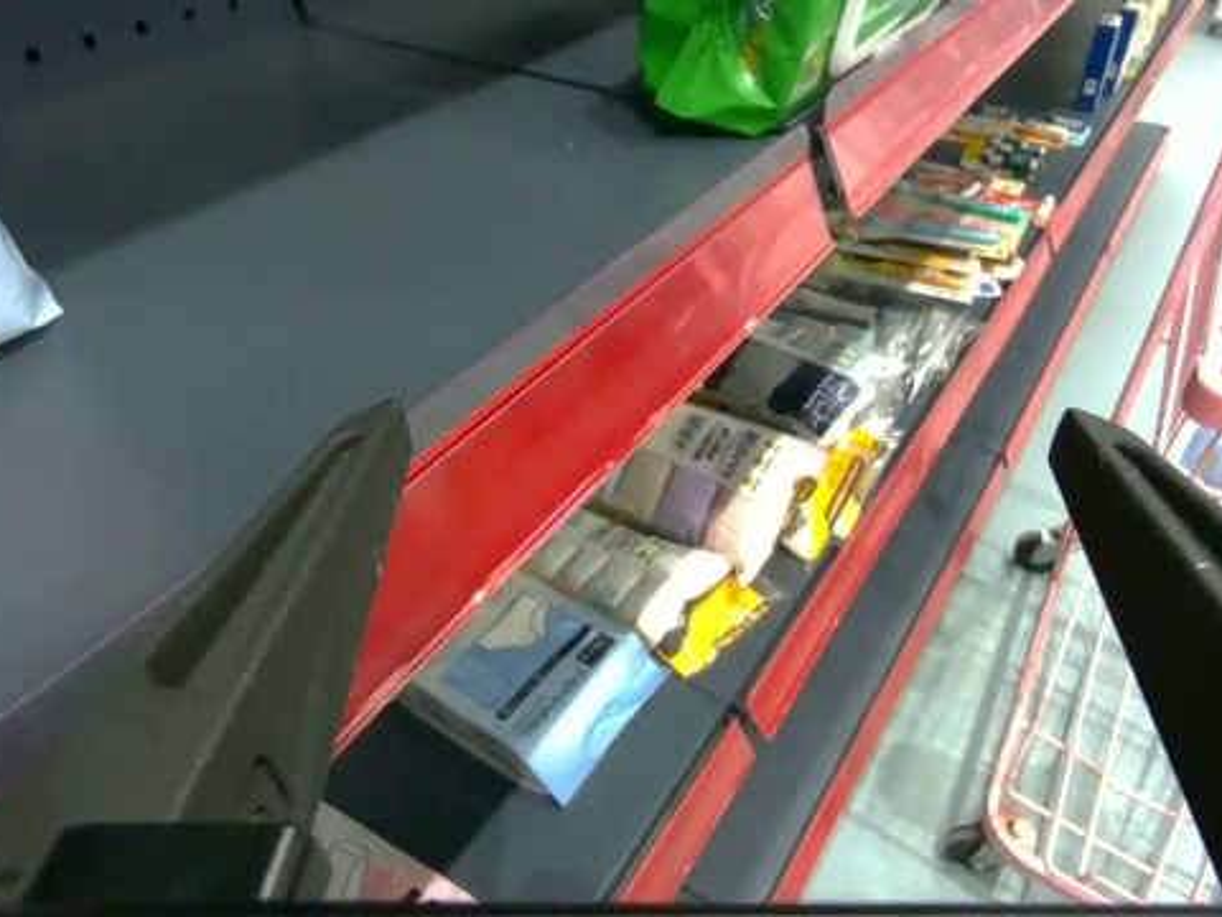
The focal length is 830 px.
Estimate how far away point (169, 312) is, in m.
0.239
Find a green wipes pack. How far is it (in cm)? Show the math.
Position in the image: (734, 52)
Opposite edges: (642, 67), (826, 67)
Size in pixels = 826 − 642 = 184 px
Actual size ≈ 7.0 cm
Distance = focal length × actual size / size in pixels = 830 × 7.0 / 184 = 31.6 cm
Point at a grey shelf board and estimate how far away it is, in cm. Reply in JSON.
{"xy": [327, 217], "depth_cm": 27.9}
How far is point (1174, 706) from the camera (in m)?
0.101
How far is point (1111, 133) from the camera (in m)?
1.301
